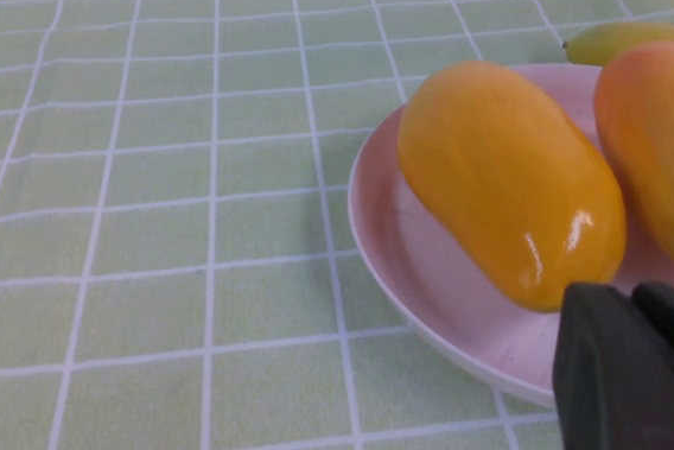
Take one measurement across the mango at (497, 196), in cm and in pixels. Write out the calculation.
True span ≈ 6.1 cm
Opposite edges: (454, 236), (576, 127)
Span in pixels = sqrt((576 - 454)^2 + (236 - 127)^2) = 164 px
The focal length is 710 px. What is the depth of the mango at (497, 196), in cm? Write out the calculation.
Depth = focal length * true span / span in pixels = 710 * 6.1 / 164 = 26.4 cm
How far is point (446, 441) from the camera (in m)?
0.226
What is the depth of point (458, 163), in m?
0.250
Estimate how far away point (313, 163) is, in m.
0.329
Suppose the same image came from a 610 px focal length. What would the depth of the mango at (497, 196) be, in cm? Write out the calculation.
Depth = focal length * true span / span in pixels = 610 * 6.1 / 164 = 22.7 cm
